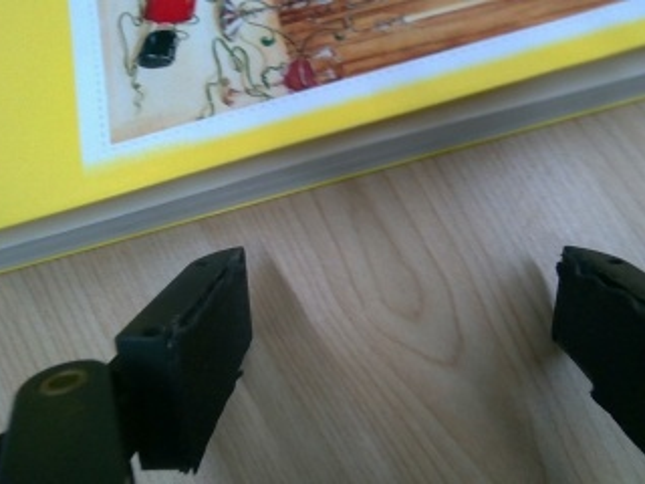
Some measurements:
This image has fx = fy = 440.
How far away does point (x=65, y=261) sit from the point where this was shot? approx. 0.113 m
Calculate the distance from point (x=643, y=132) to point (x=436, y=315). approx. 0.071 m
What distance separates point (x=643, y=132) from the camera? approx. 0.103 m
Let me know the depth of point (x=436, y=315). approx. 0.102 m
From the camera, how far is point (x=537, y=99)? approx. 0.102 m
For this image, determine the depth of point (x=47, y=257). approx. 0.113 m
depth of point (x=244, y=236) approx. 0.110 m
